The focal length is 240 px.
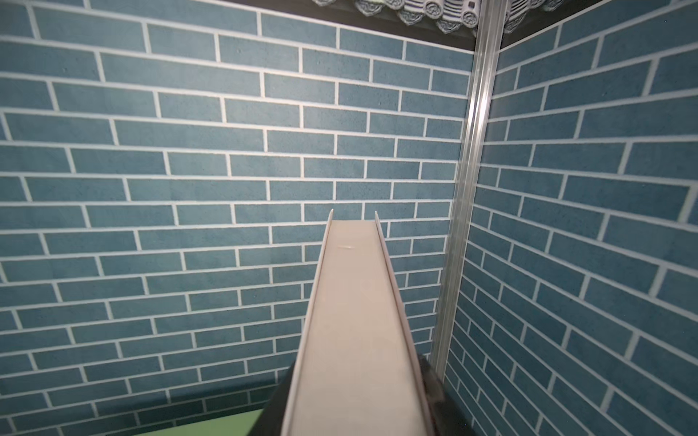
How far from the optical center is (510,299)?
0.469m

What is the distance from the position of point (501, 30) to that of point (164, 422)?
40.51 inches

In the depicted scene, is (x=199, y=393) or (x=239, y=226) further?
(x=199, y=393)

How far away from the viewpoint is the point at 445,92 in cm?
51.2

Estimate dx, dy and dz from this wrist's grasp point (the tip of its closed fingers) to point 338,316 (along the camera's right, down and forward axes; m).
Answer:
(-0.005, -0.017, 0.005)

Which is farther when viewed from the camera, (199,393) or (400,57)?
(199,393)

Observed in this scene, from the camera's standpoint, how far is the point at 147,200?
41.2 centimetres

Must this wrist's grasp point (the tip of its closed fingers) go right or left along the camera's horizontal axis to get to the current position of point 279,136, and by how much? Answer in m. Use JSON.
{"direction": "left", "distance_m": 0.134}

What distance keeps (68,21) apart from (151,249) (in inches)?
12.37

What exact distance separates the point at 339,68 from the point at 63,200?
1.602 feet

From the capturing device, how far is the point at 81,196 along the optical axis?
388 mm

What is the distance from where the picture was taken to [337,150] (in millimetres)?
476

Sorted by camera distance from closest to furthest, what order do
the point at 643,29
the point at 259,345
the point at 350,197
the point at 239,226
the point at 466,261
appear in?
the point at 643,29 → the point at 239,226 → the point at 350,197 → the point at 259,345 → the point at 466,261

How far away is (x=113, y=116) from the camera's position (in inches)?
14.57

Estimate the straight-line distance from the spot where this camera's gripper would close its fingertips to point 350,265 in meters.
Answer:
0.051

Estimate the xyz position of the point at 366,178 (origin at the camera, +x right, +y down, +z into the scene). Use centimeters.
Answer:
(2.6, -9.6, 51.0)

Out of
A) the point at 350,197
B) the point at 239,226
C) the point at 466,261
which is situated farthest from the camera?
the point at 466,261

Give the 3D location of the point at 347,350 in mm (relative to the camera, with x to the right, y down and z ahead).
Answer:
(-3, 40, 85)

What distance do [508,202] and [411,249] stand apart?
0.220 metres

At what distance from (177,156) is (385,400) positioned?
1.565 feet

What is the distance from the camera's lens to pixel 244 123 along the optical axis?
41.8 cm

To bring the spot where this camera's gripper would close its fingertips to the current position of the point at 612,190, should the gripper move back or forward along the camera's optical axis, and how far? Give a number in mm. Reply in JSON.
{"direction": "forward", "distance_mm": 223}

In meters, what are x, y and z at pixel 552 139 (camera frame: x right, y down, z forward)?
(0.309, -0.131, 0.386)

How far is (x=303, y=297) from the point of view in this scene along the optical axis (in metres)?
0.543

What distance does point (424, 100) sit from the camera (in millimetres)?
503

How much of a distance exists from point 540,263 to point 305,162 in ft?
1.445

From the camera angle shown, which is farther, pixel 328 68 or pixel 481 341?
pixel 481 341
